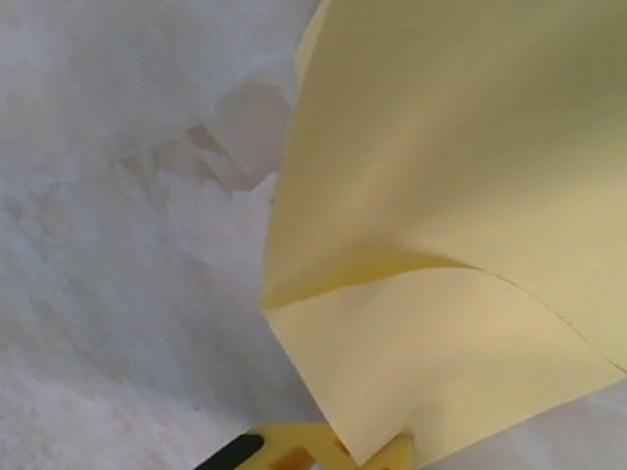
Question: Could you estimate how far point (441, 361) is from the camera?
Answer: Point (441, 361) sits about 6.0 in away.

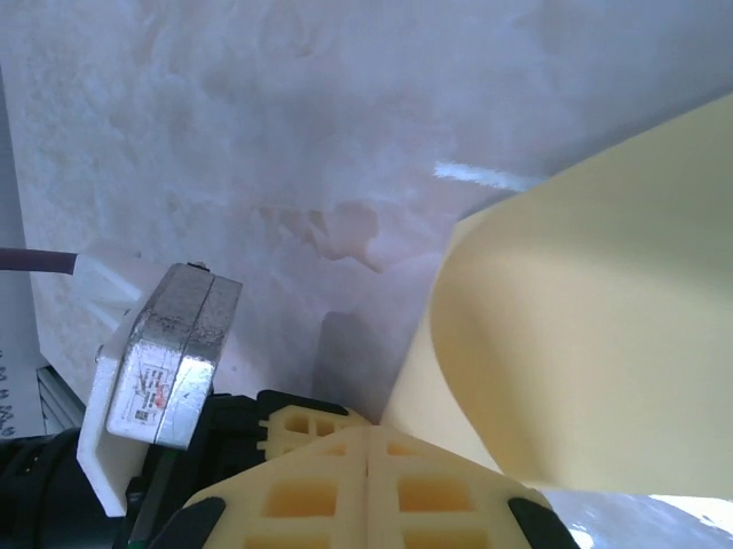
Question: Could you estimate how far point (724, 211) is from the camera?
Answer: Point (724, 211) sits about 4.2 in away.

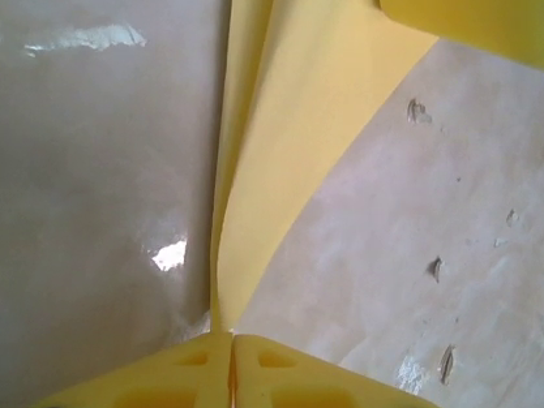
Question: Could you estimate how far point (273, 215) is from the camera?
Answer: Point (273, 215) sits about 4.2 in away.

